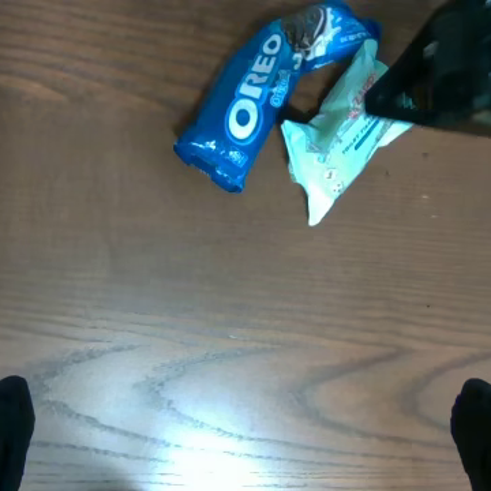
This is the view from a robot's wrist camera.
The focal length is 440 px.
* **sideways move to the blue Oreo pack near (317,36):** Right by 6 cm
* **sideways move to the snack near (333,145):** Right by 7 cm
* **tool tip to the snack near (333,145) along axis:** 25 cm
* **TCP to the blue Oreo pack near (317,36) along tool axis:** 28 cm
